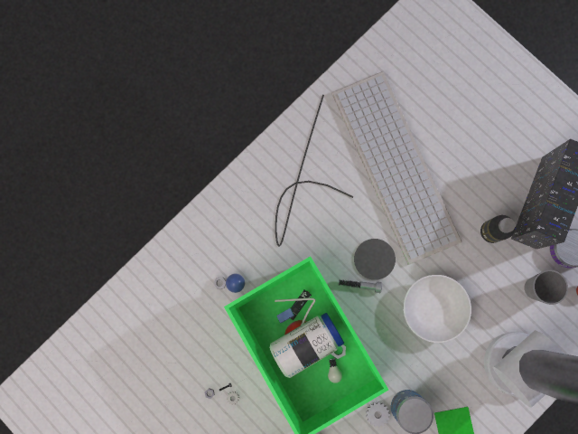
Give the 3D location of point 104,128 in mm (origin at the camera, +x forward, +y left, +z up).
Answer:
(2345, 677, 323)

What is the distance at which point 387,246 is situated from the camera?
1.441 metres

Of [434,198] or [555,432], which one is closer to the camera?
[434,198]

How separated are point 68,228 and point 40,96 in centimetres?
50.9

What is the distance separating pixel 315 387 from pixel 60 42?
1.697 metres

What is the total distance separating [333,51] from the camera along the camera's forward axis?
2349 mm

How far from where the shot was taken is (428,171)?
145.1 centimetres

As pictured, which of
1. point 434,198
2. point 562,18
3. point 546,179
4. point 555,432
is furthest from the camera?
point 562,18

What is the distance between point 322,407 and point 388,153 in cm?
58.4

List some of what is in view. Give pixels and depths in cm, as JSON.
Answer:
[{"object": "bowl", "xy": [437, 308], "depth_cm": 141.8}, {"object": "bolt", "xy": [362, 285], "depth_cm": 141.6}, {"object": "battery", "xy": [300, 304], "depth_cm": 141.3}, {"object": "ball", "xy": [235, 283], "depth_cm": 140.6}]

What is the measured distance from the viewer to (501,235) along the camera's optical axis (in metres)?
1.346

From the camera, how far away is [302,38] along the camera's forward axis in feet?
7.744

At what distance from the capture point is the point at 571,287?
1.416 m

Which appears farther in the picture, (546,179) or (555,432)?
(555,432)

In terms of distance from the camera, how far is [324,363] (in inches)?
55.66

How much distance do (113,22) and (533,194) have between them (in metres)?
1.700

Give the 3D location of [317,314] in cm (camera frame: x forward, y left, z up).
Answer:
(142.9, -6.4, -21.7)

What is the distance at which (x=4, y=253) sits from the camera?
2.298 meters
